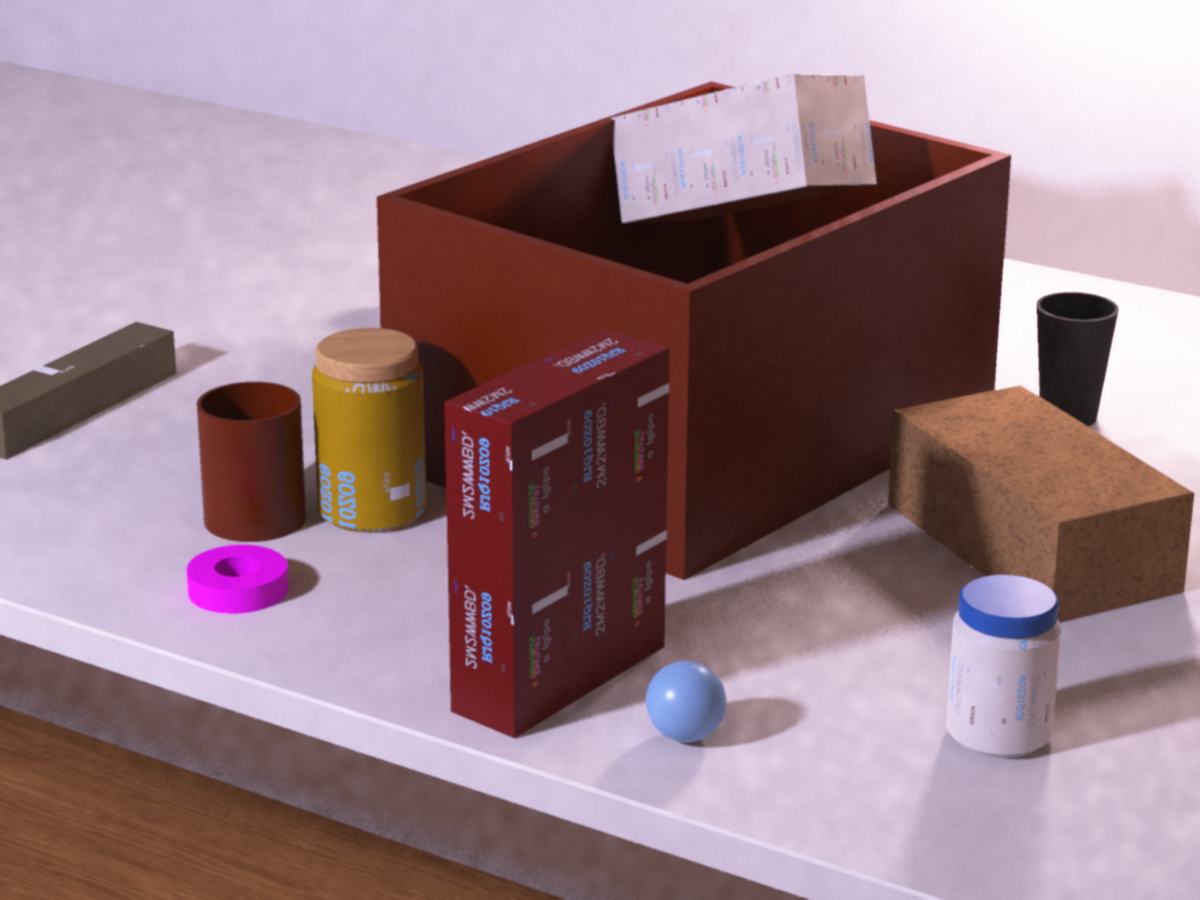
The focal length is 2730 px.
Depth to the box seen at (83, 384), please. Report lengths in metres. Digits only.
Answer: 2.19
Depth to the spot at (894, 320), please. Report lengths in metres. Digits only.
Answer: 2.07
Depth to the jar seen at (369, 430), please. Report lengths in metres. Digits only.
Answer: 1.97
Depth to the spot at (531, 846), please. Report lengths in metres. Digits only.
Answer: 3.14
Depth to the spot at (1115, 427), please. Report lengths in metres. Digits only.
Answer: 2.20
